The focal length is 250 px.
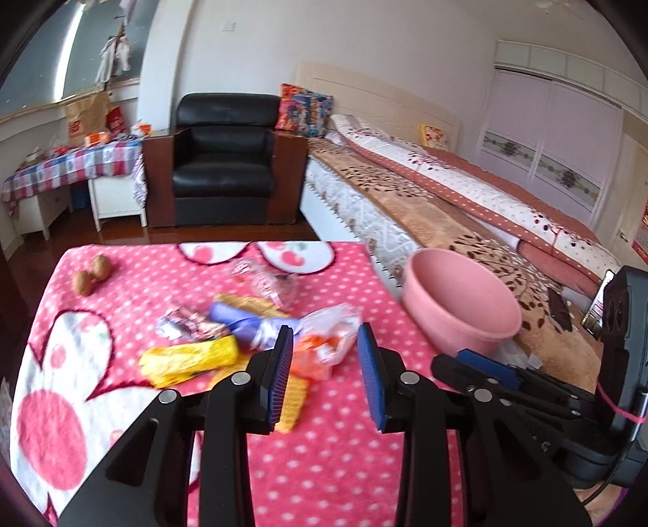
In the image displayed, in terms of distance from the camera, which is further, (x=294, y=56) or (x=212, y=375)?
(x=294, y=56)

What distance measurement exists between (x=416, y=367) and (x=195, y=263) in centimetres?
31.0

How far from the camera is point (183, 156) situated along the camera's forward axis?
119.3cm

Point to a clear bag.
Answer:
[263,278]

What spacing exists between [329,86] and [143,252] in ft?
6.131

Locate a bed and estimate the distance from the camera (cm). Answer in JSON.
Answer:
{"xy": [464, 214], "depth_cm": 75.0}

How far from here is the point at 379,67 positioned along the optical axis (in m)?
1.596

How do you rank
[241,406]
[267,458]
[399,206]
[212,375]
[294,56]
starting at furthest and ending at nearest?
[294,56] → [399,206] → [212,375] → [267,458] → [241,406]

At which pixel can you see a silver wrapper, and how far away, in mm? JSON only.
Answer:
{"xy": [182, 322], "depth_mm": 209}

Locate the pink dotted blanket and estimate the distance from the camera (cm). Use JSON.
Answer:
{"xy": [332, 454], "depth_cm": 16.2}

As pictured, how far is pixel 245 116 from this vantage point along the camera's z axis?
142.6cm

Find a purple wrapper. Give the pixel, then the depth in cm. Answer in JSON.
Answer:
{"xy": [247, 324], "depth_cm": 22.4}

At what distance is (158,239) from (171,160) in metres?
0.433

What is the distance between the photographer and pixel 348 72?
1525 millimetres

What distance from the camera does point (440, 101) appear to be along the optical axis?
193.4 centimetres

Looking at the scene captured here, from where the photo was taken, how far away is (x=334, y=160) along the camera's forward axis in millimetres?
1109

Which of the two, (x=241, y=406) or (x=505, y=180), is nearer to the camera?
(x=241, y=406)

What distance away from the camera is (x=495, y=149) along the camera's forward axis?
2.230 m

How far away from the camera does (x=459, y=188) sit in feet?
2.405

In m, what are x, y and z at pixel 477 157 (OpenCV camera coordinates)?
(1.911, -1.374, 2.482)

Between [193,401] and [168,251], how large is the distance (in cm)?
30.6

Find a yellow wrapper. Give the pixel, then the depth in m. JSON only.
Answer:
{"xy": [190, 359], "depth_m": 0.179}

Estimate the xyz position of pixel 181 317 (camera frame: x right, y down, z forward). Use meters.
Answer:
(-0.140, 0.049, 0.211)
